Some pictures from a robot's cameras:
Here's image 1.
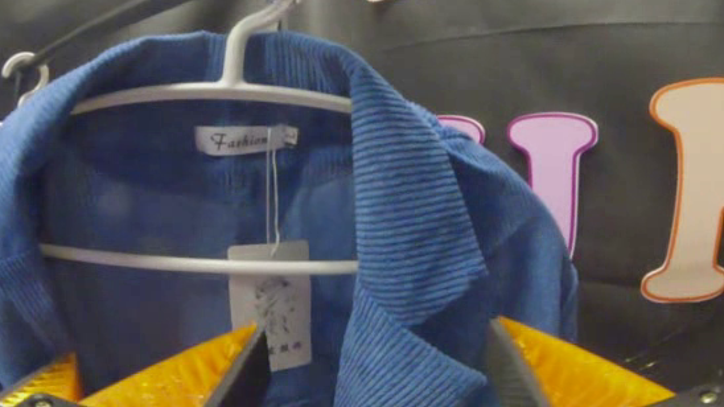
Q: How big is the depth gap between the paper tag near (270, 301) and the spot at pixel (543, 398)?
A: 10.8 cm.
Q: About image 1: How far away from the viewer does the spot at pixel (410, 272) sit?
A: 17.5 cm.
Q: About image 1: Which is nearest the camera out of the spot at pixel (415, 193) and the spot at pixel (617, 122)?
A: The spot at pixel (415, 193).
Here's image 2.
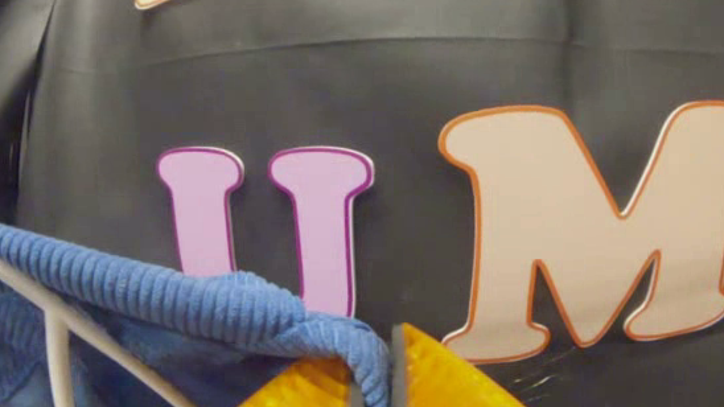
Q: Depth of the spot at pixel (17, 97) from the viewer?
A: 50.7 cm.
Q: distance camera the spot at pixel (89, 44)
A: 53.4 cm.
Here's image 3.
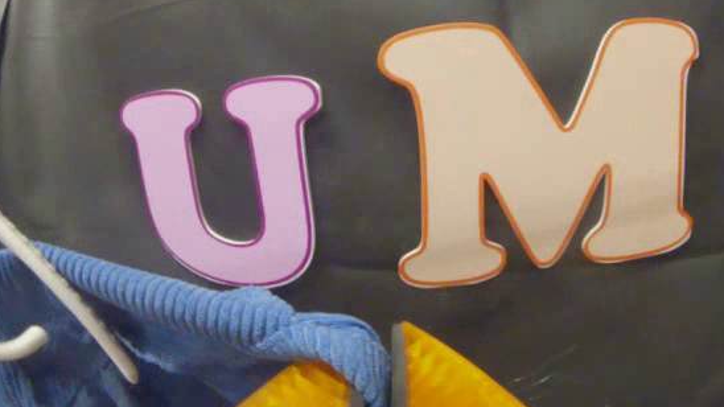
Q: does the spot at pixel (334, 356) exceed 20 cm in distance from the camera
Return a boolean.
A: False
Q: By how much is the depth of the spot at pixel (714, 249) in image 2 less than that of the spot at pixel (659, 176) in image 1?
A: 7.7 cm.
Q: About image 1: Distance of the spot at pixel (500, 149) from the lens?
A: 54.8 cm.
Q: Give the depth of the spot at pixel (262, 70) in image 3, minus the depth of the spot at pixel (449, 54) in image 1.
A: -14.7 cm.
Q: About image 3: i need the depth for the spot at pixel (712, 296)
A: 37.9 cm.
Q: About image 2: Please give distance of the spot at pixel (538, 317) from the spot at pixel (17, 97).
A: 81.8 cm.
